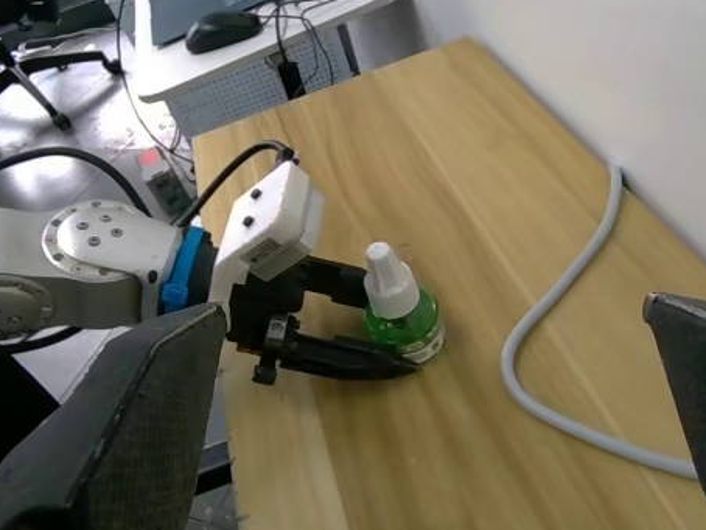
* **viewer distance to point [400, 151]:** 496 millimeters
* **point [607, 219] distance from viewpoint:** 368 millimeters
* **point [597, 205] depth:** 384 millimeters
